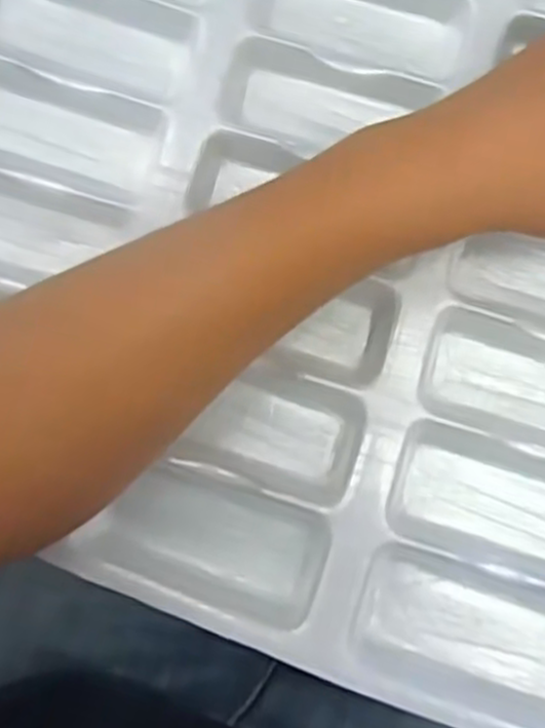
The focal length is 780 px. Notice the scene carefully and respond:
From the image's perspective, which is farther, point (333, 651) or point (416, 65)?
point (416, 65)

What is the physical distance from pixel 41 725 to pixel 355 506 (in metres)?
0.228

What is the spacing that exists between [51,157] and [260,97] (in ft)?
0.305

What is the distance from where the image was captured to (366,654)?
304 millimetres

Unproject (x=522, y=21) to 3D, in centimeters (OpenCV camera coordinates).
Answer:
(10.7, -14.5, 30.6)

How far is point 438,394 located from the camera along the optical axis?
1.035ft

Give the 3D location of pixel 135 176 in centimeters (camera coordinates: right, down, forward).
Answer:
(-5.8, -7.9, 31.8)

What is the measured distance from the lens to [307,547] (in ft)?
1.020

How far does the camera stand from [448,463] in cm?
31.7

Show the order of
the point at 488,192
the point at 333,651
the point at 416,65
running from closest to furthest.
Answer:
the point at 488,192 < the point at 333,651 < the point at 416,65

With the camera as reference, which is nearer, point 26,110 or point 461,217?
point 461,217

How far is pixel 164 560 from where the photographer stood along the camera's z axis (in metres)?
0.326

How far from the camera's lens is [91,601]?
47.6 centimetres

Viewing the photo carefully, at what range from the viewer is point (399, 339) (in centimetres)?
30.3

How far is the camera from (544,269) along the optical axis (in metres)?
0.321

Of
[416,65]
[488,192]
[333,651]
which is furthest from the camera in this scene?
[416,65]

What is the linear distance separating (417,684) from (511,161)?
0.606 feet

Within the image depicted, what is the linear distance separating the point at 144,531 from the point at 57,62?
0.195 meters

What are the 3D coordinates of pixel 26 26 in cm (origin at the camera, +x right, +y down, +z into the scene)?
(-10.5, -14.3, 30.8)

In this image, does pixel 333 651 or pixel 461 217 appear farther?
pixel 333 651

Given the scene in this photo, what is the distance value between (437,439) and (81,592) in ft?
0.829

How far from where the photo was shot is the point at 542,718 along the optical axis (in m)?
0.294

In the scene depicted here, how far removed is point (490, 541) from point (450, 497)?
2.0cm
